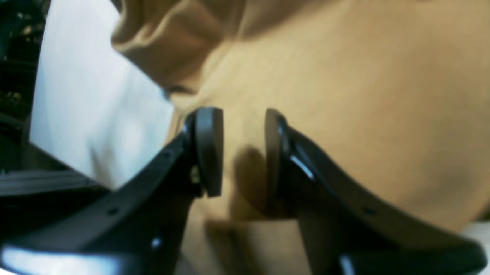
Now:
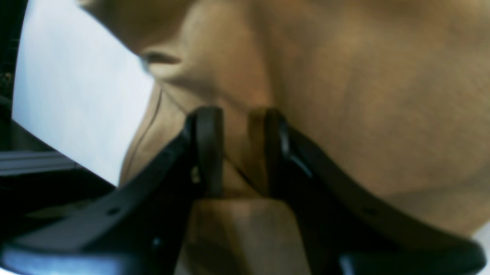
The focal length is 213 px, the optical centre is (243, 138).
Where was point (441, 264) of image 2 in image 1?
on the gripper
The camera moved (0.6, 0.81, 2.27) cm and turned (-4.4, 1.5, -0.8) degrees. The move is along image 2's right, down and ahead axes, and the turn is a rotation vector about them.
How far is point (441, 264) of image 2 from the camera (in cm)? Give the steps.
In image 1: it moves with the camera, so can't triangulate
Depth ~ 4.0 cm
